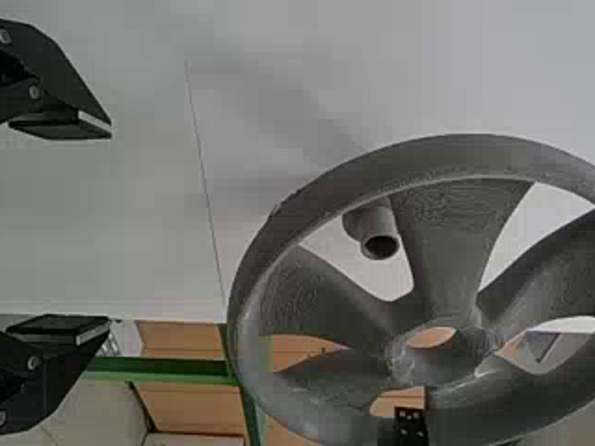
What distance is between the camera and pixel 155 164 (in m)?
0.47

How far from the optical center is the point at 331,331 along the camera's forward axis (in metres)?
0.29

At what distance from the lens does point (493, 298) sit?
286 millimetres

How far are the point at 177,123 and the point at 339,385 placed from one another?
0.31m

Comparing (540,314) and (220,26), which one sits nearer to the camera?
(540,314)

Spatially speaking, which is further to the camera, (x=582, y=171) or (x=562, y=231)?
(x=562, y=231)

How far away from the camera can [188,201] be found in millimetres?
505

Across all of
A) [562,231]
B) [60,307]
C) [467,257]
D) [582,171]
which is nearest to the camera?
[582,171]

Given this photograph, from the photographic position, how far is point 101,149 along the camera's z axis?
18.09 inches

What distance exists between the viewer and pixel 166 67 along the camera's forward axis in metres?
0.40

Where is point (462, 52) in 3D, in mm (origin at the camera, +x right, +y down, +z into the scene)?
(156, -162, 388)

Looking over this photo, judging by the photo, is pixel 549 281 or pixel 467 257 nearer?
pixel 467 257

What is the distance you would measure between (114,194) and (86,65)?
0.16 metres

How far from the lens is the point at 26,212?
0.52 metres

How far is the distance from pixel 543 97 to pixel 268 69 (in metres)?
0.28

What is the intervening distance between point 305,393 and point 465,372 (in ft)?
0.42

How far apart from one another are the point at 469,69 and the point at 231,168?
271 mm

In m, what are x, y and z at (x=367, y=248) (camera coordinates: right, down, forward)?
(0.071, 0.026, 0.415)

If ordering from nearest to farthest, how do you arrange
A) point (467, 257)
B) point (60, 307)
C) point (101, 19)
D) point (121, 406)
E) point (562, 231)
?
point (467, 257)
point (562, 231)
point (101, 19)
point (60, 307)
point (121, 406)

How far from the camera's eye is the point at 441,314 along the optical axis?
0.27 metres

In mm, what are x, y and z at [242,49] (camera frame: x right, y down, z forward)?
(-54, -169, 387)

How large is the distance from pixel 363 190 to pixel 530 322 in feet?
0.60

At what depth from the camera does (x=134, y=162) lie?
1.543 feet
